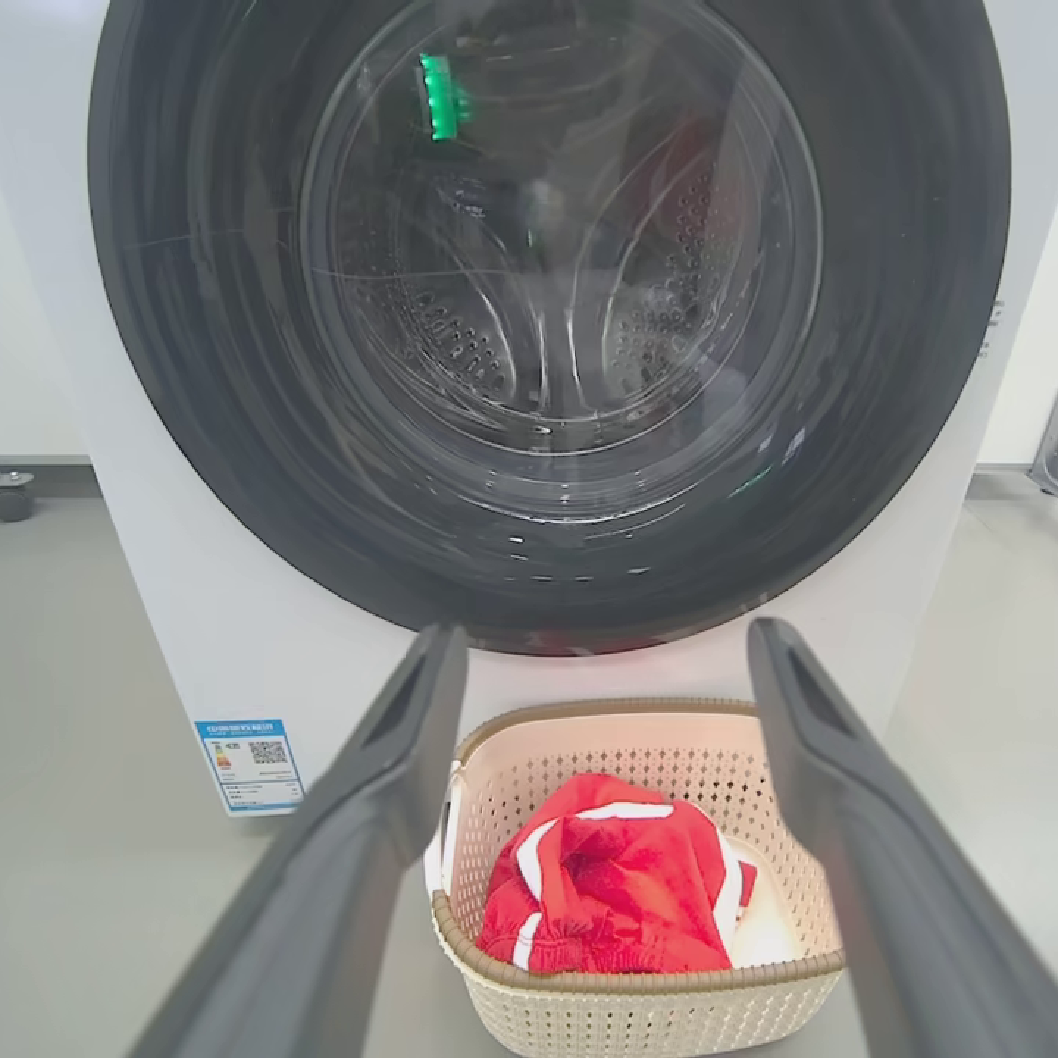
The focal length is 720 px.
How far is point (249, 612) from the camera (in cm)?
48.5
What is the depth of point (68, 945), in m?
0.51
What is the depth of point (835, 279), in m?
0.41
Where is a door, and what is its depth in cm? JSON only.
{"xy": [551, 322], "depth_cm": 45.3}
